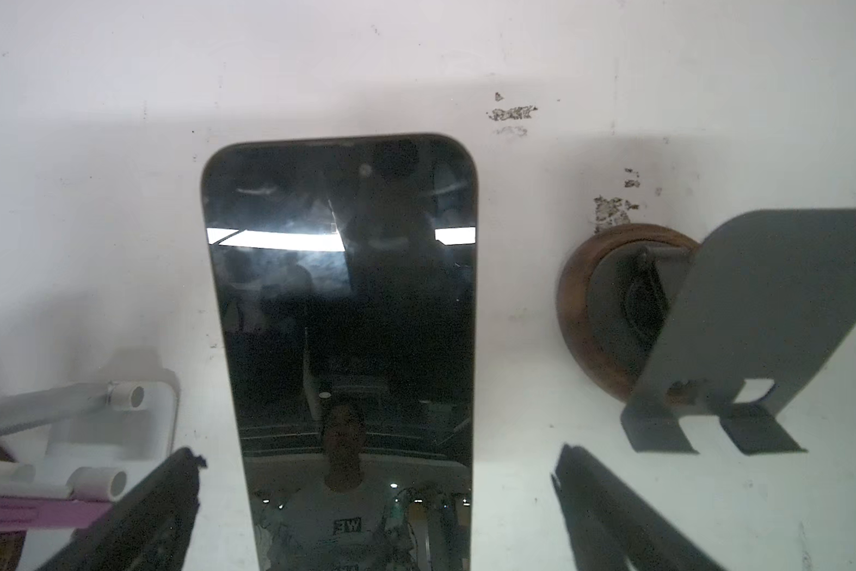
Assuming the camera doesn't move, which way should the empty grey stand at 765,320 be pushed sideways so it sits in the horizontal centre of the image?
left
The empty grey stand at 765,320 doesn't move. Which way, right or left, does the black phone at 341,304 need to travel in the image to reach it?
right
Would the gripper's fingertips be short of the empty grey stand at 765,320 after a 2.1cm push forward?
yes
